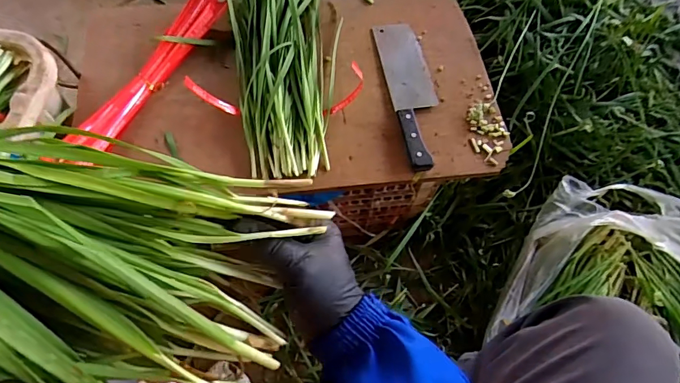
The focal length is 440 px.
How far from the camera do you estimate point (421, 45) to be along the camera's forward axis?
2.249 ft

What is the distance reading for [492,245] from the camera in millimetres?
818

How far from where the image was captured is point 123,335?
25.9cm

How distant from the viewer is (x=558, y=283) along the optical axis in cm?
68.5

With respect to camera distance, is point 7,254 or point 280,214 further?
point 280,214

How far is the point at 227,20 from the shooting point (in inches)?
26.90

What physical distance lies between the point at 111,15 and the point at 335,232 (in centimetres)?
59.2

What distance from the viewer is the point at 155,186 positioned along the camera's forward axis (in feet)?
0.88

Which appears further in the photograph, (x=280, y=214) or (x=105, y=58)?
(x=105, y=58)

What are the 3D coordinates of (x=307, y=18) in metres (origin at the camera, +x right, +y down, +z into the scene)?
(-0.052, -0.275, 0.698)

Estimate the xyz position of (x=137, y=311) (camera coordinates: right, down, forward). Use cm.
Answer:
(-12.2, 7.2, 26.6)

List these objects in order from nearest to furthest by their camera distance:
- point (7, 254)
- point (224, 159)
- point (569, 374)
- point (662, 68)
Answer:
point (7, 254) < point (569, 374) < point (224, 159) < point (662, 68)

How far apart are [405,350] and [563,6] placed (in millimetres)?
810

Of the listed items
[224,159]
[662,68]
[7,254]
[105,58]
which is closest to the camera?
[7,254]

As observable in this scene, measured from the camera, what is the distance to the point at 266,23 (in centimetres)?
65.3

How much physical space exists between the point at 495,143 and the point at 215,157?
0.39 m

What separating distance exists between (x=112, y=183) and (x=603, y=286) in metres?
0.69

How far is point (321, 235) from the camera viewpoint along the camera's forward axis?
1.073ft

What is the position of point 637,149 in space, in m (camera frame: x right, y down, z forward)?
(0.559, -0.079, 0.825)

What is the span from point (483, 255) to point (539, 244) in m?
0.11

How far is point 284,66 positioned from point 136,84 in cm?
21.1

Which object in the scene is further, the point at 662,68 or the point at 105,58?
the point at 662,68

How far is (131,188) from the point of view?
26.1 centimetres
